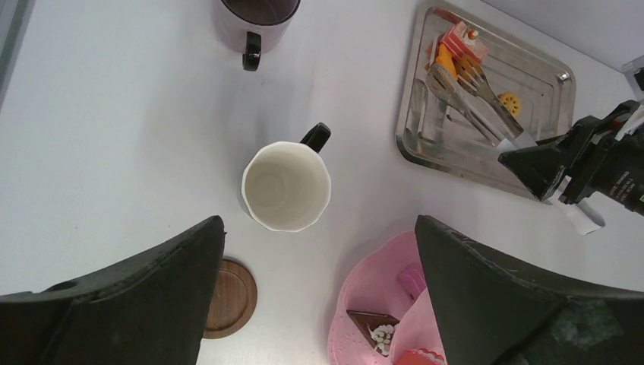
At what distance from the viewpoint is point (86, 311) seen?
0.063 m

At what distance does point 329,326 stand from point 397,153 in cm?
25.3

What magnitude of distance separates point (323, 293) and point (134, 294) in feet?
1.199

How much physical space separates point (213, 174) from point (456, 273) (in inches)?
12.98

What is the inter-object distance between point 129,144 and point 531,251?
62.0cm

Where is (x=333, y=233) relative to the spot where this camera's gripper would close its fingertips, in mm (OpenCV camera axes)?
(15, 47, 281)

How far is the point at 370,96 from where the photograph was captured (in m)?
0.458

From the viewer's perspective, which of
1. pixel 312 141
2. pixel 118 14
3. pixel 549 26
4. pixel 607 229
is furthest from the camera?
pixel 607 229

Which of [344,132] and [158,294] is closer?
[158,294]

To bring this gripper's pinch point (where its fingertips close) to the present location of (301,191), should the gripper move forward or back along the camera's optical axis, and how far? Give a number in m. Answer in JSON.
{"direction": "forward", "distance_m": 0.210}

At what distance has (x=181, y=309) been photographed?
10.3 centimetres

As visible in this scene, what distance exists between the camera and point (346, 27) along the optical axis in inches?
17.71

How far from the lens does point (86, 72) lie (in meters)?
0.343

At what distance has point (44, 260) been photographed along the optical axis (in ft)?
1.065

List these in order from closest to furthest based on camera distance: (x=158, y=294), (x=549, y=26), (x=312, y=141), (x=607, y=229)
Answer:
1. (x=158, y=294)
2. (x=312, y=141)
3. (x=549, y=26)
4. (x=607, y=229)

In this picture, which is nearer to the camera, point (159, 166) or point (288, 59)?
point (159, 166)

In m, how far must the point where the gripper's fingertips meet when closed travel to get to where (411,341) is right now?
0.255

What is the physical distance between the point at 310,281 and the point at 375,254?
0.297ft

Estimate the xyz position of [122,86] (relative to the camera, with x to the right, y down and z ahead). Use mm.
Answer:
(-220, -107, 355)

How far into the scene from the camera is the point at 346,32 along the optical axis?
0.450 m

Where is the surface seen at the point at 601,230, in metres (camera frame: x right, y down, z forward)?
(0.527, 0.088, 0.614)

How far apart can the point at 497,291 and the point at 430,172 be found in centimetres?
42.5

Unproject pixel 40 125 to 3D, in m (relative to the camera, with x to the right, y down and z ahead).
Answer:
(-0.288, -0.060, 0.328)

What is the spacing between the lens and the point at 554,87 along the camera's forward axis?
58.6 centimetres

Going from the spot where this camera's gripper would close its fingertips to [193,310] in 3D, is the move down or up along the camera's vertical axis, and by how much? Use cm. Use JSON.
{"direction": "down", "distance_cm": 2.6}

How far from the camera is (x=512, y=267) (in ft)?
0.282
